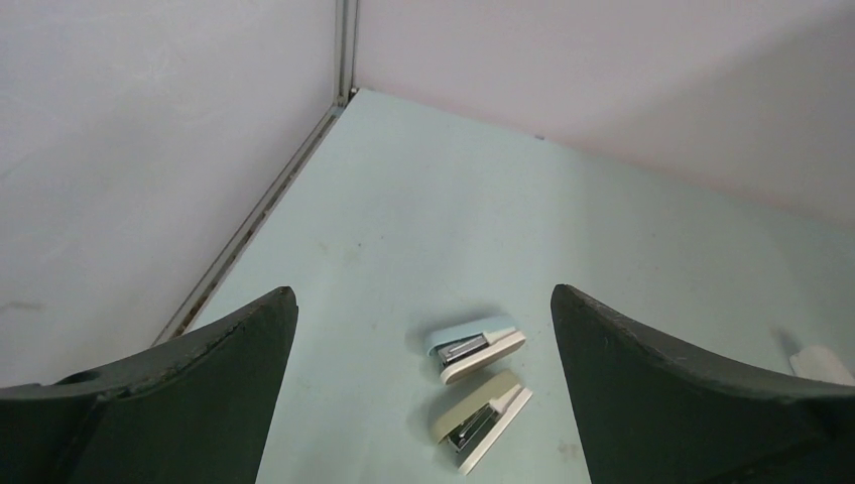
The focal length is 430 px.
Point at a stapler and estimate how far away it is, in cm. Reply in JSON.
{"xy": [473, 424], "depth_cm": 39.4}
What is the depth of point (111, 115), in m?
0.326
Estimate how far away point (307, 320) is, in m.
0.458
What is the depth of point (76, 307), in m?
0.345
